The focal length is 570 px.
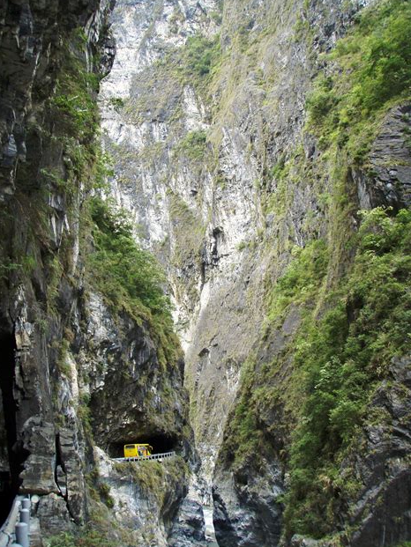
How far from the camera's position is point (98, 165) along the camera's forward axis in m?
24.2

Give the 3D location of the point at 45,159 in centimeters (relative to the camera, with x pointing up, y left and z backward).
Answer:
(281, 395, -1408)

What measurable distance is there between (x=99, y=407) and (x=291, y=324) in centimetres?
982

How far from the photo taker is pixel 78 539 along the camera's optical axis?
1370 cm

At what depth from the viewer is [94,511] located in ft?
56.7

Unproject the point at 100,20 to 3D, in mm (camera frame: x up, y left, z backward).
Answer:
(8980, 3708, -20245)

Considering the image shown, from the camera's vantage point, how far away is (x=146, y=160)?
78175mm

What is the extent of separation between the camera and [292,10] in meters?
53.9

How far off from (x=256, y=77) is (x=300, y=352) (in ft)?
147

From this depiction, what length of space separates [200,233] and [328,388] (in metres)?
50.3

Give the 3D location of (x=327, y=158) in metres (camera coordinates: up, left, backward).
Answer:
(6.60, -6.97, -32.62)

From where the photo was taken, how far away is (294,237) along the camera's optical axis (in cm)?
3683

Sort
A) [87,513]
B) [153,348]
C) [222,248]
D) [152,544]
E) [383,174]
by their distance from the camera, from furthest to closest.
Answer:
[222,248], [153,348], [152,544], [383,174], [87,513]

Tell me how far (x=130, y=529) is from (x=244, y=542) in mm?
7406

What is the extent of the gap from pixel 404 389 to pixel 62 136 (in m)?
10.7

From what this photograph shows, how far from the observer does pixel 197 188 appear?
7051cm

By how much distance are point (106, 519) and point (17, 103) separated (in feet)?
43.6

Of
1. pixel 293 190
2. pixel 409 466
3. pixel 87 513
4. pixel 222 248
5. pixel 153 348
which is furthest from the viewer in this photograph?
pixel 222 248

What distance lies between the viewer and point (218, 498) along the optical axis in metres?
29.5

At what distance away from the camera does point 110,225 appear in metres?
32.3

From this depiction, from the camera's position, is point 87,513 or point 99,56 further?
point 99,56

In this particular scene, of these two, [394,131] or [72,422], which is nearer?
[72,422]

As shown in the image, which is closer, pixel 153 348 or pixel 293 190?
pixel 153 348
